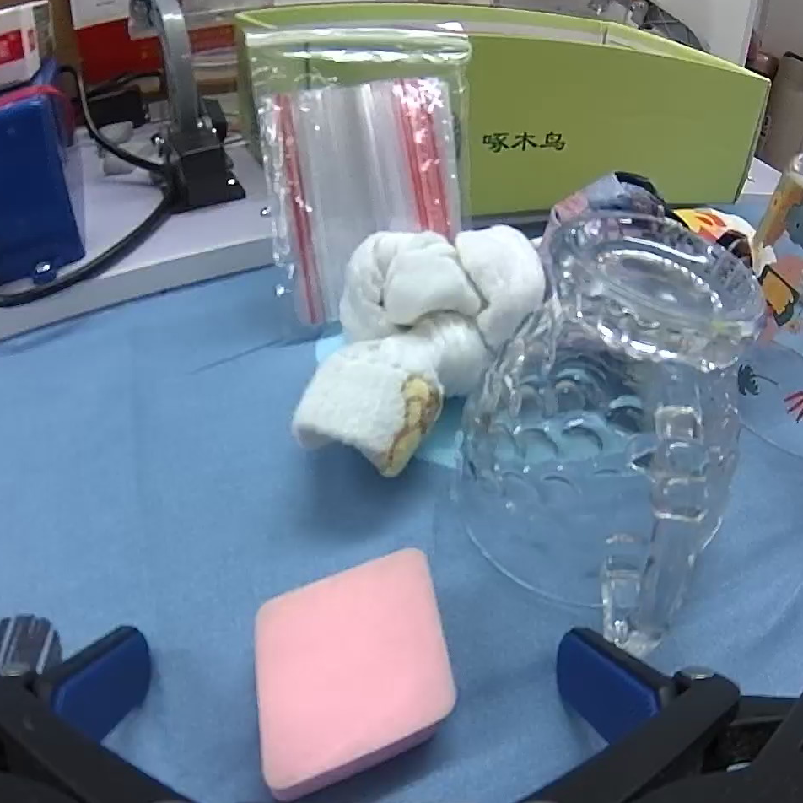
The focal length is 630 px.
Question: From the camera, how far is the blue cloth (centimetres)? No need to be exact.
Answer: 19 cm.

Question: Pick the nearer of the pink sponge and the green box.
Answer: The pink sponge.

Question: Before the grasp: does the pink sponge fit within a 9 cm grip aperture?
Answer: Yep.

